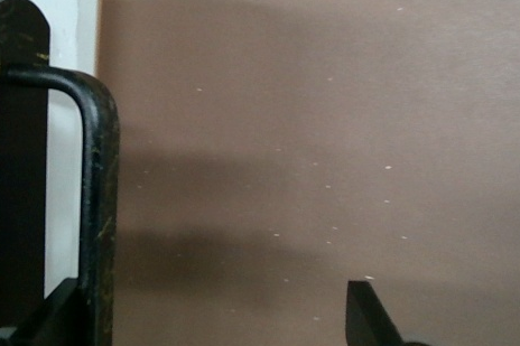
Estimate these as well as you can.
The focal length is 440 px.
fingertips to the black handle at <99, 193> = 6.8 cm
